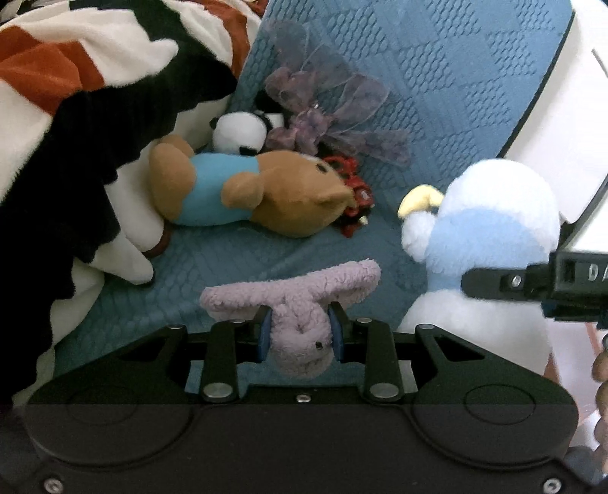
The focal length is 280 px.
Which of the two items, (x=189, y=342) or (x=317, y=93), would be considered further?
(x=317, y=93)

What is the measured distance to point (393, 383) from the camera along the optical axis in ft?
0.203

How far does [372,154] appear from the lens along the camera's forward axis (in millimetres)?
370

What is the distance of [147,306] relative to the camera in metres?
0.208

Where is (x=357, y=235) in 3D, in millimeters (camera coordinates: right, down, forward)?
(70, -2, 380)

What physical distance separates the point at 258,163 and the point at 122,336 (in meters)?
0.204

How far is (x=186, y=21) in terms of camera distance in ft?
0.830

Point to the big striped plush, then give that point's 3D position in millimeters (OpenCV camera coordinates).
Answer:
[76, 114], at (-140, -75, 120)

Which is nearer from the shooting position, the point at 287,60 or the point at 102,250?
the point at 102,250

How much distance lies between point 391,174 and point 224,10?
40.8 cm

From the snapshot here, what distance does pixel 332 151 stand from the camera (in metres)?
0.371

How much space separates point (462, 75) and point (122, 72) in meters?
0.376

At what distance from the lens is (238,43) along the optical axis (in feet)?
1.234

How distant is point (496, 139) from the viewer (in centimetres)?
32.0

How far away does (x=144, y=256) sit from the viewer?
0.705 feet

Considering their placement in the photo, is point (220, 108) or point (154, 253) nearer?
point (154, 253)

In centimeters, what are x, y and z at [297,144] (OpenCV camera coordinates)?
(-0.9, -10.6, 31.6)

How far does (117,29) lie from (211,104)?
16.6 cm
